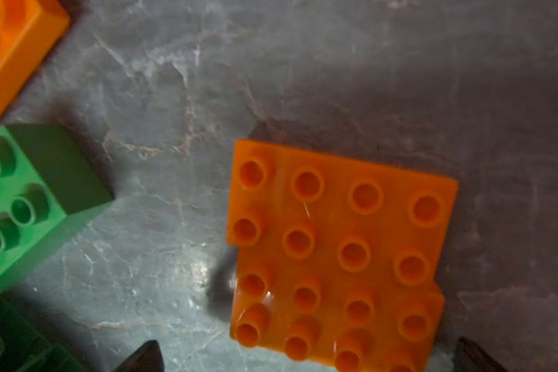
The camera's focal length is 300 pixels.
Going sideways from the left border of the picture to the green brick at (x=28, y=193), would the path cross the studs-up brick at (x=336, y=224)'s horizontal position? Answer: No.
When pixel columns are numbered from the right, which object has the smaller column index, the studs-up brick at (x=336, y=224) or the green brick at (x=28, y=193)? Answer: The studs-up brick.
